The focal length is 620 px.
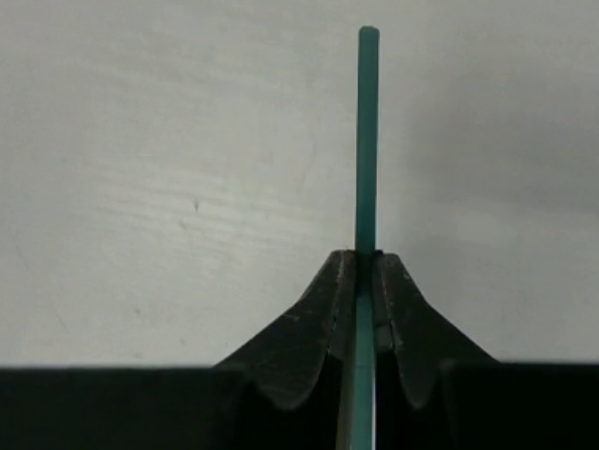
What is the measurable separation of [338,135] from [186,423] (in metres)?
0.146

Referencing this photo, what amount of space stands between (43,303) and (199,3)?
11.3 centimetres

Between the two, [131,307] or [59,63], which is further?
[131,307]

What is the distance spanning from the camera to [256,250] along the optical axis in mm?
198

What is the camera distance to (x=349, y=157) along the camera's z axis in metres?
0.182

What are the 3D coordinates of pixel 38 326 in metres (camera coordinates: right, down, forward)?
(-0.087, 0.033, 0.219)

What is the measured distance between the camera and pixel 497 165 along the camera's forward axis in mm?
177

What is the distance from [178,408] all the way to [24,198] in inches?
7.08

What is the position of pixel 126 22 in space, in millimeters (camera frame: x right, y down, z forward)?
(-48, -57, 175)

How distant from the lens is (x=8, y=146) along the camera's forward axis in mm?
195

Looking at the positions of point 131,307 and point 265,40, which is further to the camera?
point 131,307

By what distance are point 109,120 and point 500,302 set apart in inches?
5.20

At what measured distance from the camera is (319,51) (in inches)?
6.74

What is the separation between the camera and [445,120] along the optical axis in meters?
0.174

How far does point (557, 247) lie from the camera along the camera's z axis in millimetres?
185

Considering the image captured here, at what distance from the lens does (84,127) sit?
0.189 metres

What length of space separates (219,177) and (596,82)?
113mm

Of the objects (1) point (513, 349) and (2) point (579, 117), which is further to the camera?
(1) point (513, 349)

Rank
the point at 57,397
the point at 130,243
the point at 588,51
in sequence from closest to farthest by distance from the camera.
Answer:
1. the point at 57,397
2. the point at 588,51
3. the point at 130,243

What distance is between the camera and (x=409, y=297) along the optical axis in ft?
0.356

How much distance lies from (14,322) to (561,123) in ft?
0.614

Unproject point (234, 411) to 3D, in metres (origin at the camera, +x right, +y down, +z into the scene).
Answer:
(-0.004, 0.012, 0.044)

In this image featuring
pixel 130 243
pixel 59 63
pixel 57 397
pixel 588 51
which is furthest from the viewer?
pixel 130 243
